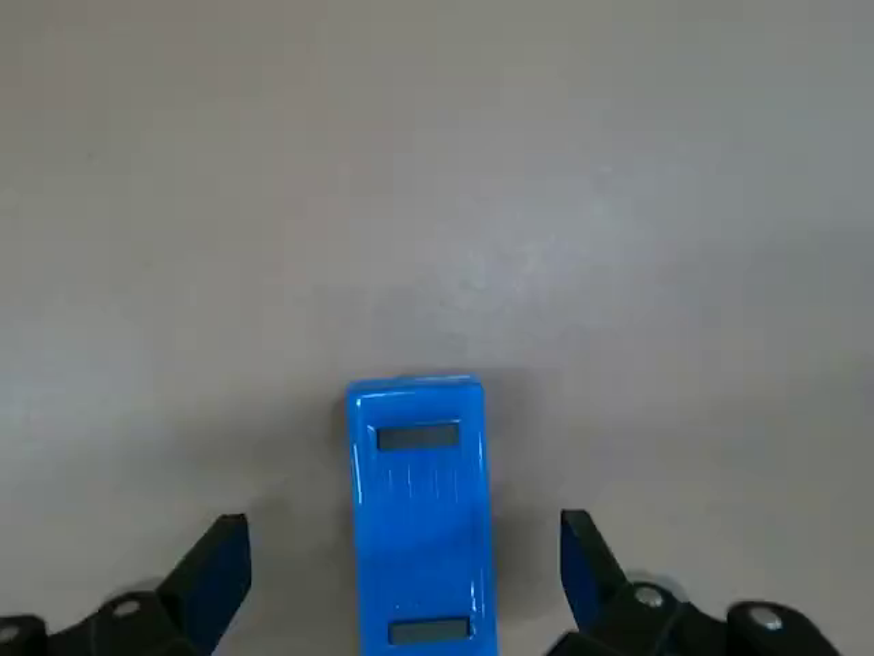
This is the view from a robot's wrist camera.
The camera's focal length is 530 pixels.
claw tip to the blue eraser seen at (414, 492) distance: 0.038 metres
